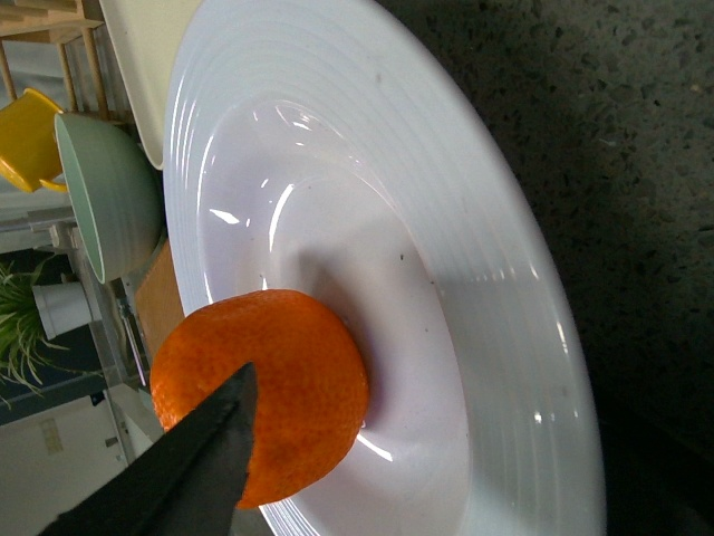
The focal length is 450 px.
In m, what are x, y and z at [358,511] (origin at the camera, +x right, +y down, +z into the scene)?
(0.000, 0.088, 0.163)

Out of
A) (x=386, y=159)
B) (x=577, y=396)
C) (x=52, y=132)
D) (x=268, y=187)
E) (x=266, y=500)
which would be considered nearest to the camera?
(x=577, y=396)

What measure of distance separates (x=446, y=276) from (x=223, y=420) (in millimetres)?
47

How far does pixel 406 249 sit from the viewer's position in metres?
0.125

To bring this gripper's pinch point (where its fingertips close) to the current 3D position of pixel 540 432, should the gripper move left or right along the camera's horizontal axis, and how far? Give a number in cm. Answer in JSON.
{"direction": "right", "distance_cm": 2.2}

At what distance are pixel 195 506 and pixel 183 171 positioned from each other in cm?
14.5

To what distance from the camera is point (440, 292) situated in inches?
3.16

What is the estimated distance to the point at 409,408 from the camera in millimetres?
141

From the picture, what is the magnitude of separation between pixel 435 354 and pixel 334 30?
8.6cm

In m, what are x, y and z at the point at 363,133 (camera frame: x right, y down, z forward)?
(0.001, -0.027, 0.086)

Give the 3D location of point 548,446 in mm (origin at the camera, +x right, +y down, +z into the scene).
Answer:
(30, 28, 71)

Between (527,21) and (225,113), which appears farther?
(225,113)

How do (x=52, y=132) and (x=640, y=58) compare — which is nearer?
(x=640, y=58)

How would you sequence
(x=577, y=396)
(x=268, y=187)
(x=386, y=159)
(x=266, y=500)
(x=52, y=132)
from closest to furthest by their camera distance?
1. (x=577, y=396)
2. (x=386, y=159)
3. (x=266, y=500)
4. (x=268, y=187)
5. (x=52, y=132)

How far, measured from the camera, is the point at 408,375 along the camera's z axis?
139 millimetres

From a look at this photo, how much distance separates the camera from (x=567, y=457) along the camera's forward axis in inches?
2.63

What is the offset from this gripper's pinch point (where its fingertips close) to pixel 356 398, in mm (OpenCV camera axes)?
(-8, 18, 45)

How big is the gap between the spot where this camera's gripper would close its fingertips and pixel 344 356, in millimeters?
48

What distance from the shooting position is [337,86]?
0.287 feet

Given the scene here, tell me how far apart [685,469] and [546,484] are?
2.0 cm

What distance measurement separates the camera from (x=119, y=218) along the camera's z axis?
0.315 m

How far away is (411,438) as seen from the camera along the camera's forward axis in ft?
0.468

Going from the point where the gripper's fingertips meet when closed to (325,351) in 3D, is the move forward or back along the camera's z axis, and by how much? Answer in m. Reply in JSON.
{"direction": "forward", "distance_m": 0.042}

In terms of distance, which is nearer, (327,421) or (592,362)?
(592,362)

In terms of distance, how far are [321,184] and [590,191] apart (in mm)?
86

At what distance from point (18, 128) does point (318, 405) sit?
42.9 cm

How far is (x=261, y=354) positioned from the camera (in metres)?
0.134
